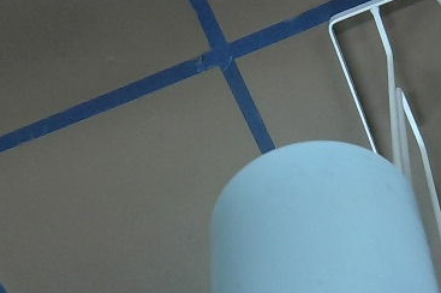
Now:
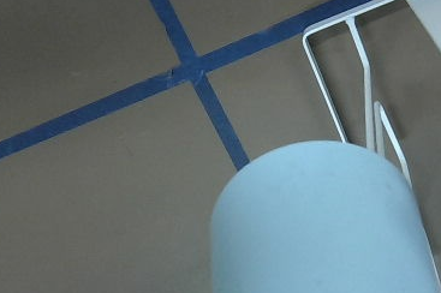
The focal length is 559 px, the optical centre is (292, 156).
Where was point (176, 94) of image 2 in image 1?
[205, 78]
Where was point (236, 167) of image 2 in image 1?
[260, 151]
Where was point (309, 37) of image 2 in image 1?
[334, 25]
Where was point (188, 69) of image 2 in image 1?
[217, 54]
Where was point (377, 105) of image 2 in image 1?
[399, 91]
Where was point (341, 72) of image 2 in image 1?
[364, 60]
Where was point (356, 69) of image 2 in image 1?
[379, 56]
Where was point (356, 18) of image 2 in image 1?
[380, 7]
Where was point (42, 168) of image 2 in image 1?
[75, 148]
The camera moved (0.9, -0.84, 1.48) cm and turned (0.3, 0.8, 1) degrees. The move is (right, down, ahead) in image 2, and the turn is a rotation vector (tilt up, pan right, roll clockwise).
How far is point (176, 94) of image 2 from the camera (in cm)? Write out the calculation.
Match in image 1: (205, 78)
Lens distortion: small
Without the rotation = (205, 78) rotated by (-0.3, -0.8, -1) degrees = (196, 82)
Shift in x = 196 - 176 = 20 px
Pixels from centre = 196 - 292 = -96 px
Depth = (focal length × move right - pixels from centre × move ahead) / shift = (559 × 0.9 - (-96) × 1.48) / 20 = (503.1 - (-142.08)) / 20 = 645.18 / 20 = 32.3 cm
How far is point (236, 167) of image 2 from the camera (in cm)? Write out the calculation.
Match in image 1: (260, 151)
Lens distortion: small
Without the rotation = (260, 151) rotated by (-0.3, -0.8, -1) degrees = (252, 155)
Shift in x = 252 - 236 = 16 px
Pixels from centre = 252 - 292 = -40 px
Depth = (focal length × move right - pixels from centre × move ahead) / shift = (559 × 0.9 - (-40) × 1.48) / 16 = (503.1 - (-59.2)) / 16 = 562.3 / 16 = 35.1 cm
